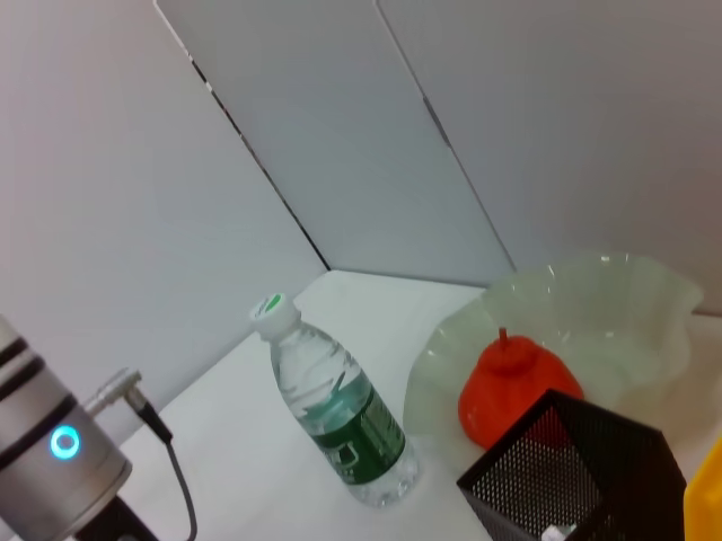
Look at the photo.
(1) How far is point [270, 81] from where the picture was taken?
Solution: approx. 30.5 inches
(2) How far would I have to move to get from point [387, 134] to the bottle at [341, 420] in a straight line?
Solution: approx. 12.1 inches
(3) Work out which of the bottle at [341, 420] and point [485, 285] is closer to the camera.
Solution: the bottle at [341, 420]
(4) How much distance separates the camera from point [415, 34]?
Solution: approx. 21.7 inches
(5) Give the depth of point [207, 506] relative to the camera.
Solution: approx. 25.4 inches
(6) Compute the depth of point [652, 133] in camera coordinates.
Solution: approx. 17.6 inches
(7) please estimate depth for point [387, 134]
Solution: approx. 26.4 inches
